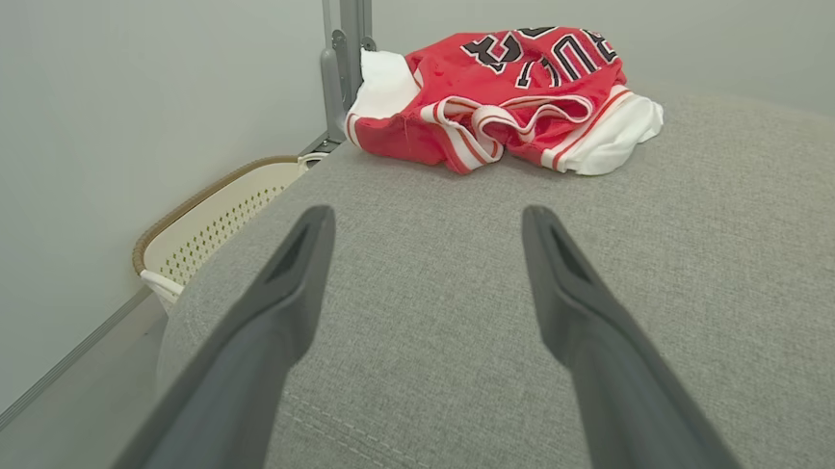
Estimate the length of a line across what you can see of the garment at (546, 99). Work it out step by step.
Physical size ≈ 22.1 cm
Endpoints: (358, 98), (651, 101)
Size in the image = sqrt((651 - 358)^2 + (101 - 98)^2) = 293 px
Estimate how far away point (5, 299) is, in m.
0.445
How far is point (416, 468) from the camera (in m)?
0.207
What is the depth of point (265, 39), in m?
0.729
